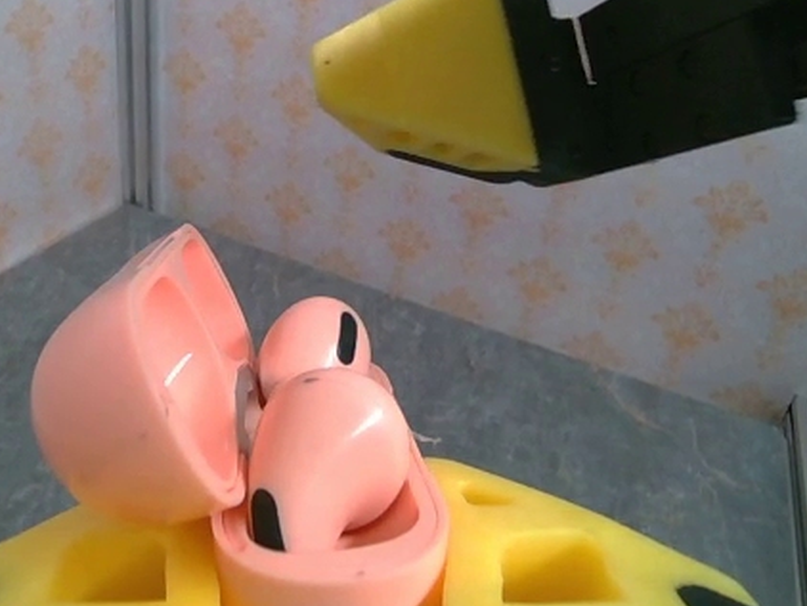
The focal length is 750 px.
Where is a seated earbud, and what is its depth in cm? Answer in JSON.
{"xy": [331, 450], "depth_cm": 6.4}
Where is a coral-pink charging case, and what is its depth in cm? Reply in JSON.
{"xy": [134, 377], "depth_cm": 5.5}
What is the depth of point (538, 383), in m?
0.658
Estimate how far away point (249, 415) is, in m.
0.075
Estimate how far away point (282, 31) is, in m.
0.766
